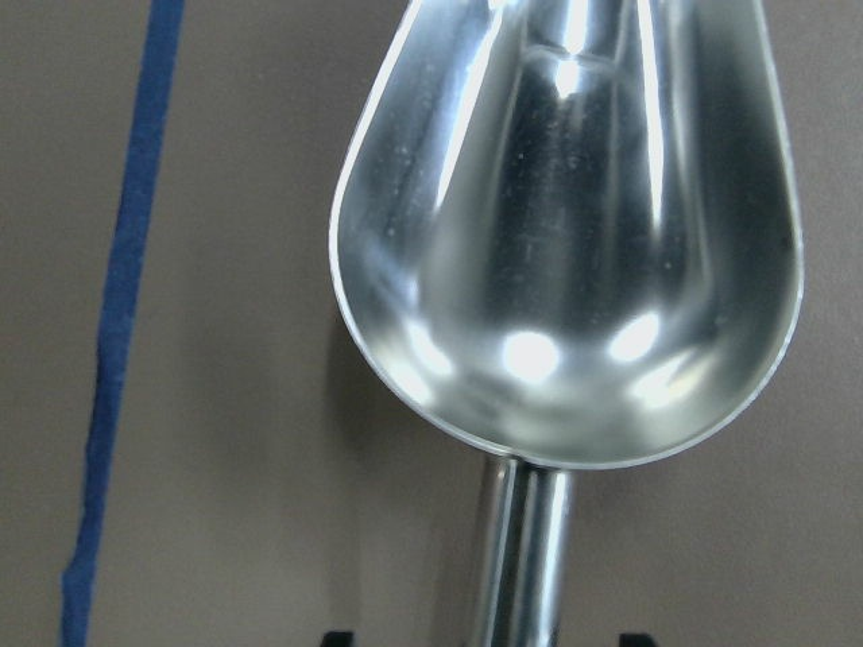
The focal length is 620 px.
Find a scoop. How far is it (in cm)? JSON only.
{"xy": [568, 243], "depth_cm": 16.0}
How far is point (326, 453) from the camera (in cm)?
17.1
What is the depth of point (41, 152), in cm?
17.8
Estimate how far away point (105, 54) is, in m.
0.179
